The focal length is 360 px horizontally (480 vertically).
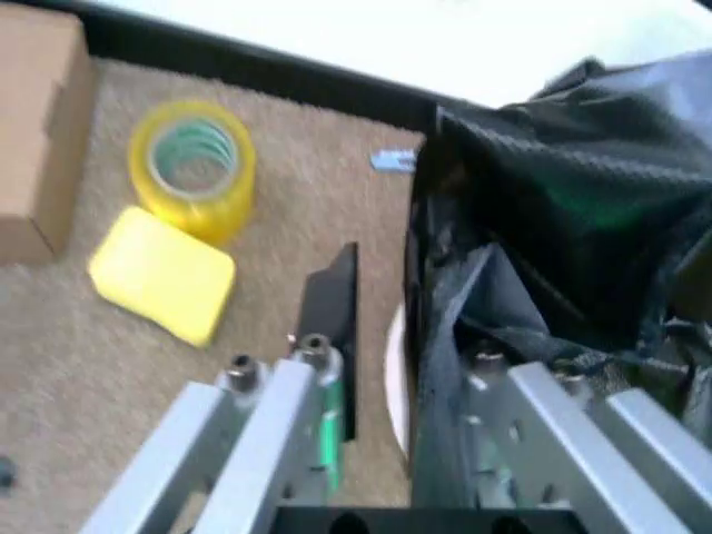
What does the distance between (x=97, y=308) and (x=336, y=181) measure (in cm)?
27.5

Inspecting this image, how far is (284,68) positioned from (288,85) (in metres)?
0.019

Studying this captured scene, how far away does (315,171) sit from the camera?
0.458 metres

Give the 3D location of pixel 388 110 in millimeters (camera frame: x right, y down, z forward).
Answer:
(45, -167, 508)

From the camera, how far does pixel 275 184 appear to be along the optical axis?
43.4cm

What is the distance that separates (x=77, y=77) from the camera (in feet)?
1.202

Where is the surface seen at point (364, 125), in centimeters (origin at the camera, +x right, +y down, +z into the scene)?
(1.1, -15.3, 51.0)

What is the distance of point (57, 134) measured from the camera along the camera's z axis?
0.328 m

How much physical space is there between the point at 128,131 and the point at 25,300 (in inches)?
6.69

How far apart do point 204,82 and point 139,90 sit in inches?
2.93

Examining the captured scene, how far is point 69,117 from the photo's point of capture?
350mm

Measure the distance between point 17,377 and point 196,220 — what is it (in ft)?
0.550

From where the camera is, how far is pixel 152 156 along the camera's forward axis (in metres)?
0.358

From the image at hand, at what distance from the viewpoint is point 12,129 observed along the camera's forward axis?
30.6cm

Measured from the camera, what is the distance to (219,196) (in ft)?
1.176

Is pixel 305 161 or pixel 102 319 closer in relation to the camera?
pixel 102 319

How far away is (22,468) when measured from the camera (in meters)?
0.267

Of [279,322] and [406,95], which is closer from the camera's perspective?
[279,322]

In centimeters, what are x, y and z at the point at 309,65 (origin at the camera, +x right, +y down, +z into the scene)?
(-6.0, -19.5, 45.9)

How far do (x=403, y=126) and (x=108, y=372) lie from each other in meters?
0.423

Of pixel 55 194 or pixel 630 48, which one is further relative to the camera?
pixel 630 48
